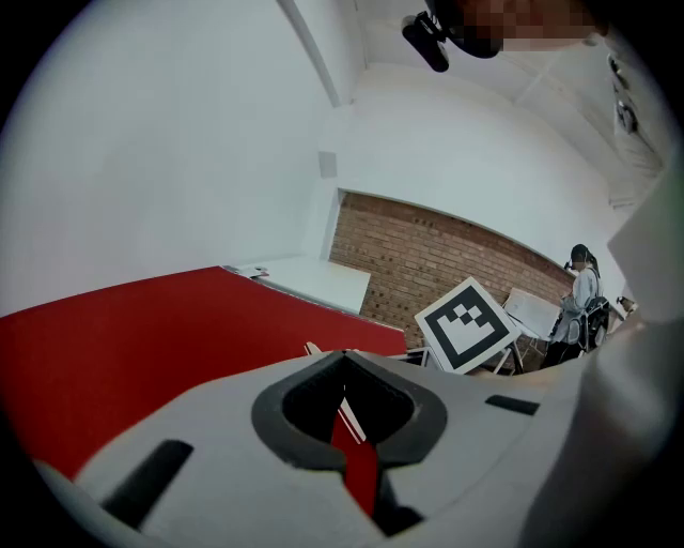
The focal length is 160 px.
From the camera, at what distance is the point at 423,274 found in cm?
144.7

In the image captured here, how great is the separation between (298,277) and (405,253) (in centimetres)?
108.2

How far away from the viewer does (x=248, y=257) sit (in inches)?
31.87

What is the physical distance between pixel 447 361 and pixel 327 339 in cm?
32.3

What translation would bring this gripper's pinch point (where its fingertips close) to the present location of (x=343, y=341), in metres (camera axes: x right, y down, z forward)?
(-0.004, 0.122, 0.286)

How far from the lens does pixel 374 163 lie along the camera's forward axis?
1.25 metres

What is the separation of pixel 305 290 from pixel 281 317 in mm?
220

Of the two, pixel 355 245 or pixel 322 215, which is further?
pixel 355 245

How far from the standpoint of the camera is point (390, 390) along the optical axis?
6.1 cm

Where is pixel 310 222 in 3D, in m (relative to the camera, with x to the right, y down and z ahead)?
(-0.283, -0.462, 1.387)

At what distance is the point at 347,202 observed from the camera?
5.003ft

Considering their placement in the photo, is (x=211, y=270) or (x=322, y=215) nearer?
(x=211, y=270)

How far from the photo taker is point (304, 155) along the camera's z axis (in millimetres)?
976

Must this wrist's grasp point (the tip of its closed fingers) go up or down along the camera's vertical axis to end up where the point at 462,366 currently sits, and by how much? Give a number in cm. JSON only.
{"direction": "down", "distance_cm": 1.9}

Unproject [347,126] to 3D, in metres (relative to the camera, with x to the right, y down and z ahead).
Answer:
(0.051, -1.334, 1.164)

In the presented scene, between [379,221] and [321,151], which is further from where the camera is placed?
[379,221]

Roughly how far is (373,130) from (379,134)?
79 millimetres

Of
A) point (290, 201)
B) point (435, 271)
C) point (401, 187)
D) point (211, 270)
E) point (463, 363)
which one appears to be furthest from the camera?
point (435, 271)

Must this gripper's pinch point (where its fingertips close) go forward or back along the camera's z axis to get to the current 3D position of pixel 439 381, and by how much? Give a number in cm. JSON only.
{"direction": "back", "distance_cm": 5.3}

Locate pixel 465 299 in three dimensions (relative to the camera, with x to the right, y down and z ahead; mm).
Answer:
(107, 22, 119)

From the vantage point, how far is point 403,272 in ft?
4.89

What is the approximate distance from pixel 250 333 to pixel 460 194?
167.2cm

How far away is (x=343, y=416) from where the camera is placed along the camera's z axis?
0.671 feet

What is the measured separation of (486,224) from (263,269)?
5.730 ft

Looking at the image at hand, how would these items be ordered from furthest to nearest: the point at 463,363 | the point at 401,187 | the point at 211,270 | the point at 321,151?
the point at 401,187
the point at 321,151
the point at 211,270
the point at 463,363

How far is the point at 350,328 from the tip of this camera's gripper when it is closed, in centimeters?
37.2

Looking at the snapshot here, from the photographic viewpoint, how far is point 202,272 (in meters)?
0.53
